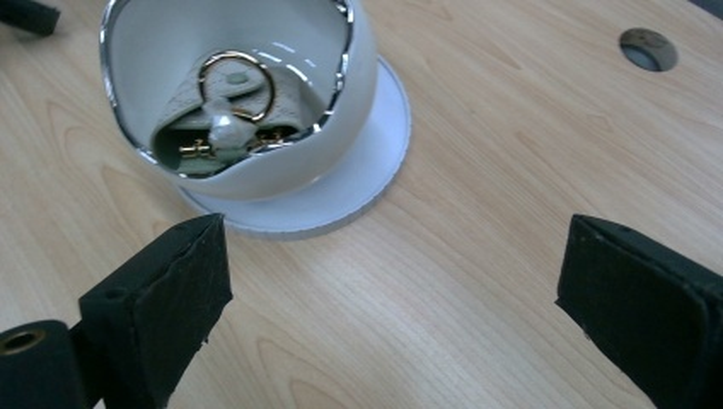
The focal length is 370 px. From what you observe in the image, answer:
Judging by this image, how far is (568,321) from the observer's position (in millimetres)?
218

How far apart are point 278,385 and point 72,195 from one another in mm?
176

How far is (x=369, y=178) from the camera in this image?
23.3cm

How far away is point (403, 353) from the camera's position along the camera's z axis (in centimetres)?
20.6

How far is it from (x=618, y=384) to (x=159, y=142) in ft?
0.870

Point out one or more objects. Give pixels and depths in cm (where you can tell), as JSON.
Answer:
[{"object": "bowl", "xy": [341, 128], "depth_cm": 16.4}, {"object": "gold ring", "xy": [234, 80]}]

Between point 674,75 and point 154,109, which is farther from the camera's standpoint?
point 674,75

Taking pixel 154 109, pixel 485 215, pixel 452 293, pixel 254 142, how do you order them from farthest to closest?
pixel 485 215, pixel 452 293, pixel 154 109, pixel 254 142

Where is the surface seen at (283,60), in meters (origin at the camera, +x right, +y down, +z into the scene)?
(-0.048, -0.090, 0.233)

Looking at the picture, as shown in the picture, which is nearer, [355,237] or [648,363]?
[648,363]

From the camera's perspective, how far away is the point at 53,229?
8.78 inches

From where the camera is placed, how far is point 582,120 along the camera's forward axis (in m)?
0.279

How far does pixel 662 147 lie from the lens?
0.273 metres

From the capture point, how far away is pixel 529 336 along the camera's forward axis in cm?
21.3

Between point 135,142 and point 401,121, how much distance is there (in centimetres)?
15.7

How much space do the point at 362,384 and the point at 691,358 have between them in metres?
0.165

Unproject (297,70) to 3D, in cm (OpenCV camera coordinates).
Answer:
(-3.9, -8.2, 22.9)

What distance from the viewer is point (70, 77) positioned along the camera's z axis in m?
0.267
